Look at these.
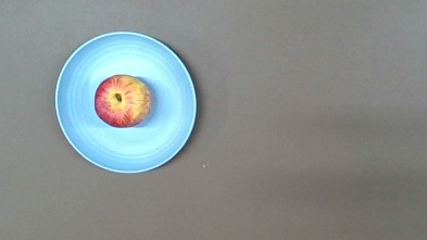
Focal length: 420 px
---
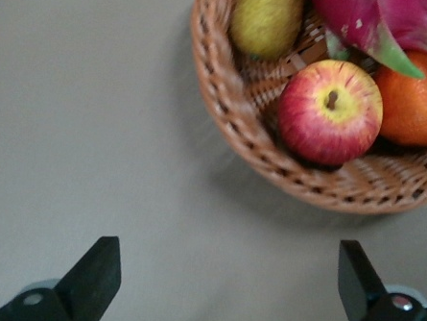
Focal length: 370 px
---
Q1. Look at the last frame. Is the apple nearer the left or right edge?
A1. Right.

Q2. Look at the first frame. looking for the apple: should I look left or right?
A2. Left.

